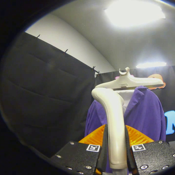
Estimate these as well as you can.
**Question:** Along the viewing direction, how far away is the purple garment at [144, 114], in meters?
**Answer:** It's roughly 0.208 m from the lens.

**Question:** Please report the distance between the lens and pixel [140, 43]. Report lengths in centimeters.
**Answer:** I'd estimate 162.0 cm.

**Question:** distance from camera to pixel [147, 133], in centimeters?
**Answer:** Somewhere near 16.9 cm.

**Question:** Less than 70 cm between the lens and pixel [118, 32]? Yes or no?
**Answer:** No

